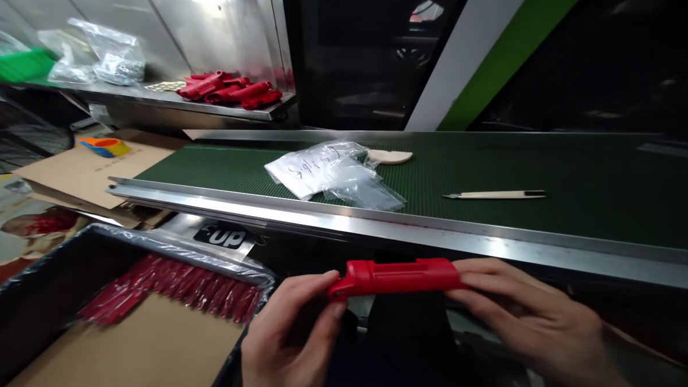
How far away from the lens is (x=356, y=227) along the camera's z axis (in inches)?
12.24

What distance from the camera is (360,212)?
0.33 metres

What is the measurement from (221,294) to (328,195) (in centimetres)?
47.1

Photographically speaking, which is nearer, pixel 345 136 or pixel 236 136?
pixel 345 136

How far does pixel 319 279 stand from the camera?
0.14 meters

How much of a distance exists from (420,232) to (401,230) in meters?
0.03

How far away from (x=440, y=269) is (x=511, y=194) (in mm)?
291

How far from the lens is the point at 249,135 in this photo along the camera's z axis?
60.6cm

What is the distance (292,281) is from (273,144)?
21.94 inches

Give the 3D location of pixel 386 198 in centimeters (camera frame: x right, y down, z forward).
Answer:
(8.0, 1.2, 36.1)

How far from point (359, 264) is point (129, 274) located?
75.1cm

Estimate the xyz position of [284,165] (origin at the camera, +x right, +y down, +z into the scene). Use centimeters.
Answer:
(-14.5, -8.9, 43.8)

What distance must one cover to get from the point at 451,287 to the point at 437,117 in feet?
1.74

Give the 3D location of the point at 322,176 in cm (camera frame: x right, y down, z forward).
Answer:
(-4.8, -5.0, 40.2)

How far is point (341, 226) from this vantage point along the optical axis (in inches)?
12.37

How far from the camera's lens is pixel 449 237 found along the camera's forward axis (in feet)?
0.96

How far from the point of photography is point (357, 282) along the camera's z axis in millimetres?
145

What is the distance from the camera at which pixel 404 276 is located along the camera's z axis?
153 mm

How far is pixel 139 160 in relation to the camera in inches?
24.57
